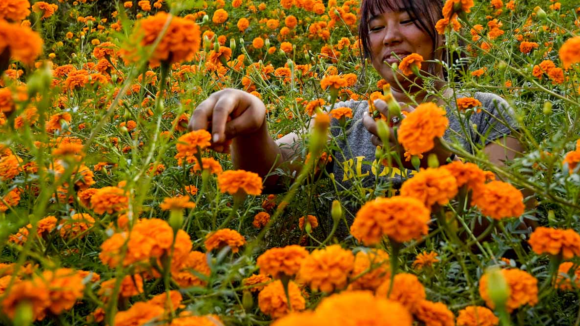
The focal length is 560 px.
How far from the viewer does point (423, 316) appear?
705 millimetres

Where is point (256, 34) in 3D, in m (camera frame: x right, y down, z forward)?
(-0.24, -0.91, 3.92)

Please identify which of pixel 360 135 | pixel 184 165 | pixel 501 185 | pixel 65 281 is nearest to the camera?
pixel 65 281

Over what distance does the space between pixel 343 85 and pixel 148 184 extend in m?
1.08

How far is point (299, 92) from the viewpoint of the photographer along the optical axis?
2119 millimetres

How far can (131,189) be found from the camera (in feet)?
2.33

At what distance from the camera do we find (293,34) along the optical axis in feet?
10.5

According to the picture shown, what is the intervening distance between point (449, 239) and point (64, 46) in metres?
4.09

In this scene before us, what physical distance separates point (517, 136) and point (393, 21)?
32.9 inches

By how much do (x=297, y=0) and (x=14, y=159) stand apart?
1736 millimetres

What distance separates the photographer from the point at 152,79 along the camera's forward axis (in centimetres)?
206

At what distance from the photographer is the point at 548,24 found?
83.3 inches

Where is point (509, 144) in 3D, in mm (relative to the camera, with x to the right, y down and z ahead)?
(651, -57, 1674)

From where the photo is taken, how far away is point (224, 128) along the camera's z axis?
1284 millimetres

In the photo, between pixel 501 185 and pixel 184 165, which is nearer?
pixel 501 185

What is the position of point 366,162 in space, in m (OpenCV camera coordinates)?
(0.20, 0.00, 1.46)

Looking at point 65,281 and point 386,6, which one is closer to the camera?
point 65,281

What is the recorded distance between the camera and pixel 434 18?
2.00 meters

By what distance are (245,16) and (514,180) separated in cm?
346

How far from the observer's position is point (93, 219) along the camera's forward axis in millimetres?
996

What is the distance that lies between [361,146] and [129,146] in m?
0.92

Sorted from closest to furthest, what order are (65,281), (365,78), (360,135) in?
1. (65,281)
2. (360,135)
3. (365,78)

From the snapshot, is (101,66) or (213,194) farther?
(101,66)
